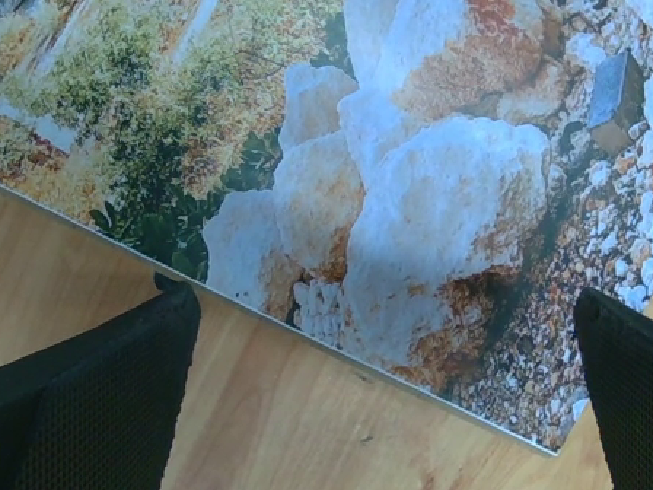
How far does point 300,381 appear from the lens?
166 mm

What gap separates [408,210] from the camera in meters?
0.16

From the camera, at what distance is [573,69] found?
0.515 feet

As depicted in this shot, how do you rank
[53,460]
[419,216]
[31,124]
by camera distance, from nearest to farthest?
[53,460], [31,124], [419,216]

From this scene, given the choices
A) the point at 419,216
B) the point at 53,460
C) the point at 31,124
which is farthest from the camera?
the point at 419,216

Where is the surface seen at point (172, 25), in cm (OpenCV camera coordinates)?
(-3.3, -4.8, 13.8)

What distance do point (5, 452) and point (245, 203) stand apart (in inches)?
3.11

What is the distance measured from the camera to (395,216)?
6.16 inches

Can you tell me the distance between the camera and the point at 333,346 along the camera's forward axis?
0.16 meters

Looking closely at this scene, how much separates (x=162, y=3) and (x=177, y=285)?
63mm

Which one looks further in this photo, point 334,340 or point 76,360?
point 334,340

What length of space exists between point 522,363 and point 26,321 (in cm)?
12.5

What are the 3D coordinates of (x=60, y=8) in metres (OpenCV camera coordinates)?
(-0.055, -0.050, 0.134)

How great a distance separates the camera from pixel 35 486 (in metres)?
0.09

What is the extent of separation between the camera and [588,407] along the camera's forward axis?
18.6cm

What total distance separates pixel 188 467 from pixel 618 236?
130 mm

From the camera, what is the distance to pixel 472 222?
0.527ft

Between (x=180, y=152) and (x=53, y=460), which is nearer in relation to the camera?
(x=53, y=460)

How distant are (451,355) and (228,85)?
8.9 centimetres

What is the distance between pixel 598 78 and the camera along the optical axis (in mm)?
159

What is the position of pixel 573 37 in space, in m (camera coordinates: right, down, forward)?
(0.064, -0.054, 0.155)

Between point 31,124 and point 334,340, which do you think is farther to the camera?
point 334,340

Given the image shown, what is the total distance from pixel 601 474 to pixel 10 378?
171mm
